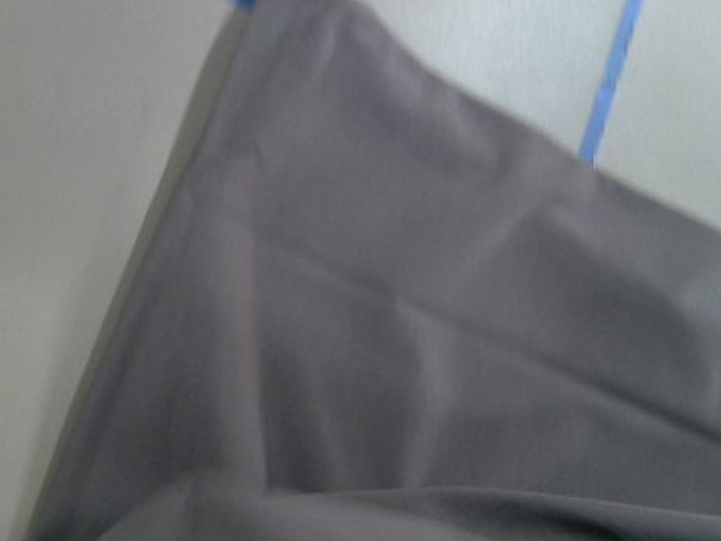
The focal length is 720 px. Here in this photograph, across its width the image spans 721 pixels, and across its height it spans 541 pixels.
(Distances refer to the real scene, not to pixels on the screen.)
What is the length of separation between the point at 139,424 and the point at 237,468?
4.1 centimetres

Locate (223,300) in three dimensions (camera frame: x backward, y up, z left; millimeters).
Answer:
(-288, -12, 55)

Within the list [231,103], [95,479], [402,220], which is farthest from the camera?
[402,220]

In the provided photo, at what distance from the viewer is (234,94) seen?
11.75 inches

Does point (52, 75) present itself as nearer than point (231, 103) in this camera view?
Yes

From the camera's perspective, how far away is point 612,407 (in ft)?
1.17

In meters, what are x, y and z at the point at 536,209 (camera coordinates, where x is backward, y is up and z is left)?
(-0.347, 0.029, -0.083)

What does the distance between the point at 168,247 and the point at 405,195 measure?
0.348 feet

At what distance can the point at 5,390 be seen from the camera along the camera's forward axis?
0.26 m

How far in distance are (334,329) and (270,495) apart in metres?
0.07

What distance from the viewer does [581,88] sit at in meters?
0.36

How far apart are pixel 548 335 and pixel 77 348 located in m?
0.21

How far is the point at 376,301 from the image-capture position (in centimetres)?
31.4

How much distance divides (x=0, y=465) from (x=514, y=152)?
25.6 cm

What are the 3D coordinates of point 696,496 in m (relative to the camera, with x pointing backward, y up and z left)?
(-0.369, -0.112, -0.167)

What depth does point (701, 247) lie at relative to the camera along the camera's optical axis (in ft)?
1.26

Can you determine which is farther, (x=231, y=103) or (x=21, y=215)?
(x=231, y=103)

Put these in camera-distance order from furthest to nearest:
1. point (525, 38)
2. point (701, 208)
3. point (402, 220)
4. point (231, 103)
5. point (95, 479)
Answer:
1. point (701, 208)
2. point (525, 38)
3. point (402, 220)
4. point (231, 103)
5. point (95, 479)

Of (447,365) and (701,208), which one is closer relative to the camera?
(447,365)

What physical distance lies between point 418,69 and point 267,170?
87 millimetres

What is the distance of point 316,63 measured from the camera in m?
0.31

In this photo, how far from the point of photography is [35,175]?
0.27 meters

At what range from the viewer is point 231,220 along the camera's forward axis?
292 mm
